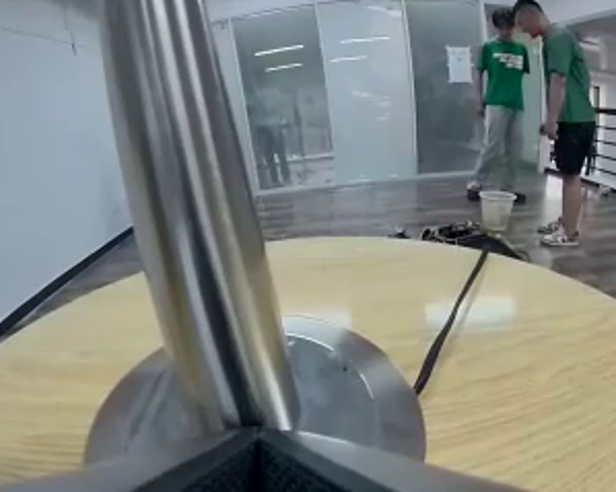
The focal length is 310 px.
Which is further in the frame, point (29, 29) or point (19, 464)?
point (29, 29)

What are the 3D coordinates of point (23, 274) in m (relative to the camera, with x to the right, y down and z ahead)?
(-2.145, 0.171, 1.769)

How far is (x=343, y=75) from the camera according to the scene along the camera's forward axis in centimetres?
393.5

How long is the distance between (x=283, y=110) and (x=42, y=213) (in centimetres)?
319.6

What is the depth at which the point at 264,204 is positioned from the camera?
3848 millimetres

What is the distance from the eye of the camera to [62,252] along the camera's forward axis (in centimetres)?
223.5

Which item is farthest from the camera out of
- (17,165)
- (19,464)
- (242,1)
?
(242,1)

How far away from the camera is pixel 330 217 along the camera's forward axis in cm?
304.9

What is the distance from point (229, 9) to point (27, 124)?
301.7 cm

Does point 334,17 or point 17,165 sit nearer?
point 17,165

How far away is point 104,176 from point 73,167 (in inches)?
18.88

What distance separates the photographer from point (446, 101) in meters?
3.993

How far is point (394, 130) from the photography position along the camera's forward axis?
163.16 inches

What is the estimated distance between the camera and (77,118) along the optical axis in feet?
8.343

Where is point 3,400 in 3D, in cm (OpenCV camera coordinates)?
(-21.7, 10.9, 14.2)

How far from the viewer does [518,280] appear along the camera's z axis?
0.254 m

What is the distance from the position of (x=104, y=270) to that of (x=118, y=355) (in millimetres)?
2780
